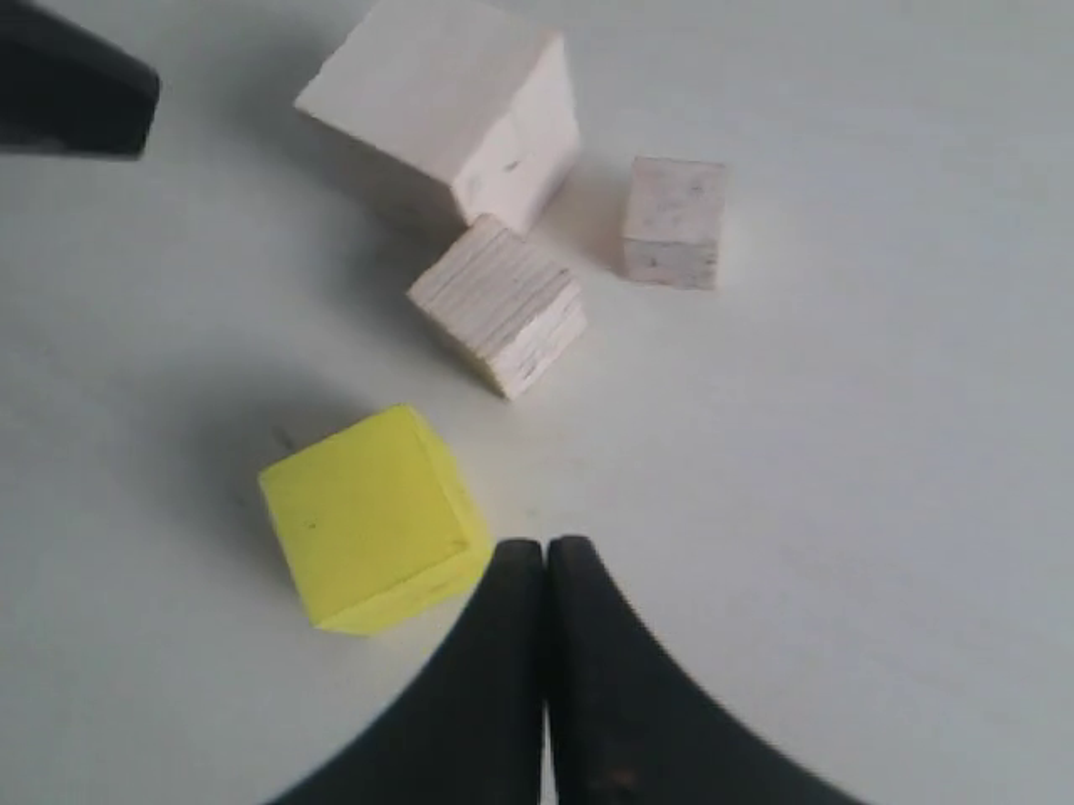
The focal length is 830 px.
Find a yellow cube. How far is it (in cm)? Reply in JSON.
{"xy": [381, 532], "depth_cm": 28.5}
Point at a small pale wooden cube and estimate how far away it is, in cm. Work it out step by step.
Location: (505, 302)
Endpoints: (450, 248), (557, 355)
Span in pixels = √((557 − 450)² + (355 − 248)²) = 151 px
Real span ≈ 6.4 cm
Distance from the camera = focal length × real span / span in pixels = 830 × 6.4 / 151 = 35.2 cm
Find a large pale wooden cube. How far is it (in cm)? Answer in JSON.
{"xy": [448, 96], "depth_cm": 32.4}
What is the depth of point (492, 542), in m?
0.339
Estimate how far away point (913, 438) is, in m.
0.328
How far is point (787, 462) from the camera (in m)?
0.333
